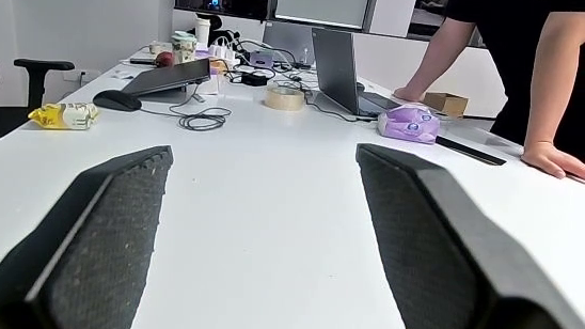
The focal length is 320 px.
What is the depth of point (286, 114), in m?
0.861
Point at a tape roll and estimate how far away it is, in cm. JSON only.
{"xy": [282, 98], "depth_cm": 88.5}
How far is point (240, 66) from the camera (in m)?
1.416
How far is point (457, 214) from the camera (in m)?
0.061
